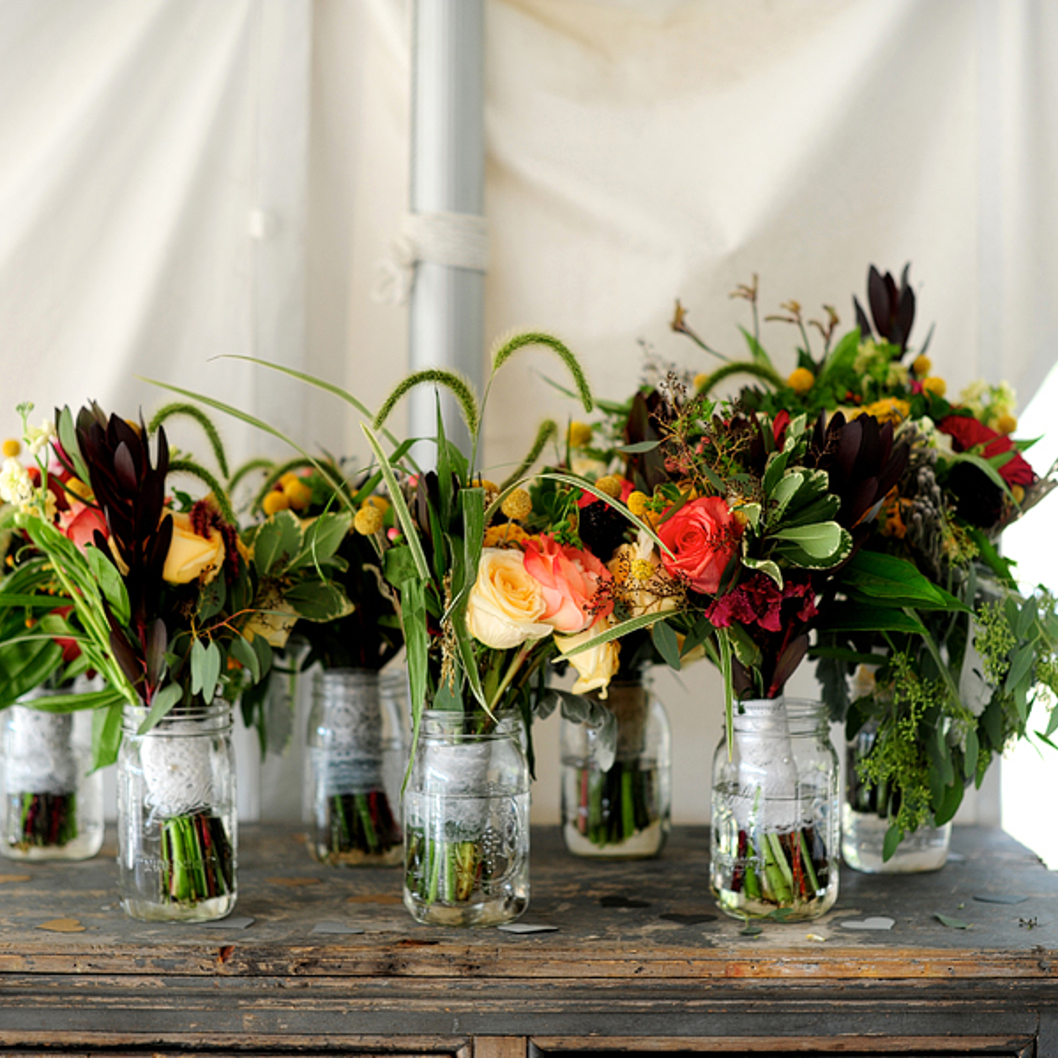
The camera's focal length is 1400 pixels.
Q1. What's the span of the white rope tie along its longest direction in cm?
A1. ~13.9 centimeters

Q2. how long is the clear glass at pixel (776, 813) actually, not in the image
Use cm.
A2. ~17.0 centimeters

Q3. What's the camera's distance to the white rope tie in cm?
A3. ~145.0 centimeters

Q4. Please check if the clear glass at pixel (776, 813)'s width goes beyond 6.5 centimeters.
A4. yes

